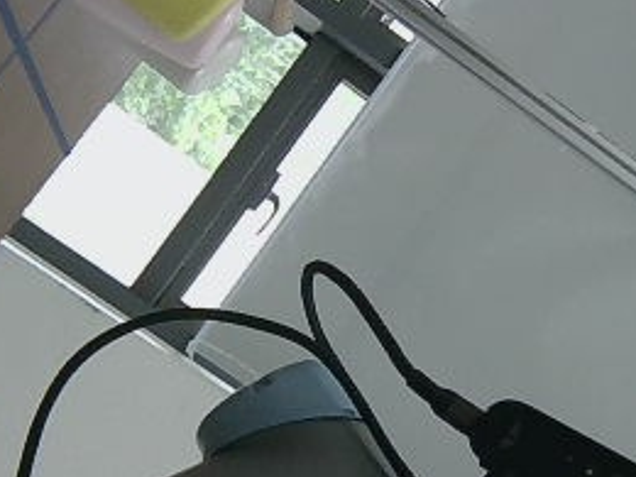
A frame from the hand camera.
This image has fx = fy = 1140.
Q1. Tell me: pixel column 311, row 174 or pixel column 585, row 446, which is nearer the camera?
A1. pixel column 585, row 446

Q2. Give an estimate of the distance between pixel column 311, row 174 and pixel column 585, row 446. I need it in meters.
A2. 2.33 m

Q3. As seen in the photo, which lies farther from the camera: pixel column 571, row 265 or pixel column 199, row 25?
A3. pixel column 571, row 265

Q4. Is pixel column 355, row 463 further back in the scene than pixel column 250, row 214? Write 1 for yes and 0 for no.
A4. 0

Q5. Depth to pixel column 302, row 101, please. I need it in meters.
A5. 2.86 m

